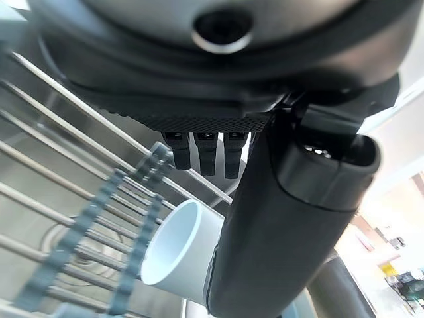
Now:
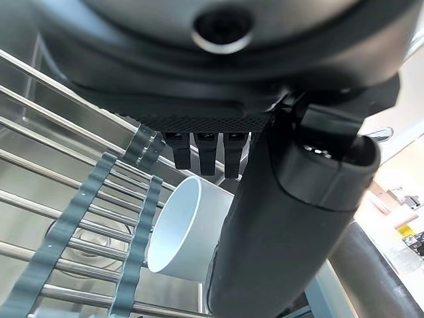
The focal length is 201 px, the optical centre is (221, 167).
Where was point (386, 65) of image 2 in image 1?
on the gripper
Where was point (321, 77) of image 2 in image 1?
on the gripper
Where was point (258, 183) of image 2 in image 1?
on the gripper
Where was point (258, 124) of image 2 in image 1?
on the gripper
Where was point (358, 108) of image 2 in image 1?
on the gripper
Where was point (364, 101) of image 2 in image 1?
on the gripper
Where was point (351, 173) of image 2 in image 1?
on the gripper
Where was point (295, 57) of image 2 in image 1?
on the gripper
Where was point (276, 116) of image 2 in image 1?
on the gripper
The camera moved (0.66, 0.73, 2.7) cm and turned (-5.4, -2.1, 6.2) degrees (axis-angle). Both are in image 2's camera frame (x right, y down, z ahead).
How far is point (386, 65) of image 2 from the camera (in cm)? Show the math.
Same point in image 1: it moves with the camera, so can't triangulate
Estimated depth ≈ 4.5 cm
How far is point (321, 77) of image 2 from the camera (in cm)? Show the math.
Same point in image 1: it moves with the camera, so can't triangulate
Estimated depth ≈ 4.6 cm
